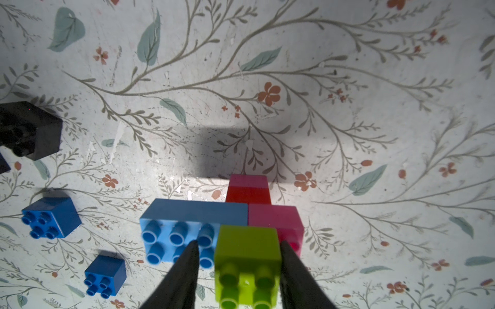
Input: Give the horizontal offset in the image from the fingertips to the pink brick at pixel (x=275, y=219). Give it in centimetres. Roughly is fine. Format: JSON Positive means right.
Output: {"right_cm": 2}
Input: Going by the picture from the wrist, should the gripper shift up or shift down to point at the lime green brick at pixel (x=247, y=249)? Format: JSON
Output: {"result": "up"}
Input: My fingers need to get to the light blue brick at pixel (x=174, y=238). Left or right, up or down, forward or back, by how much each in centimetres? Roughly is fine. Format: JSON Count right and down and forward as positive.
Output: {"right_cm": -4, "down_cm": 0, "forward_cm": 1}
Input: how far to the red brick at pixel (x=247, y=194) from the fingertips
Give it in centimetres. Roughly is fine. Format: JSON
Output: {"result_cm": 4}
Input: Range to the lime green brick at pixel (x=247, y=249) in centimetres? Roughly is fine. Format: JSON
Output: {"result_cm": 8}
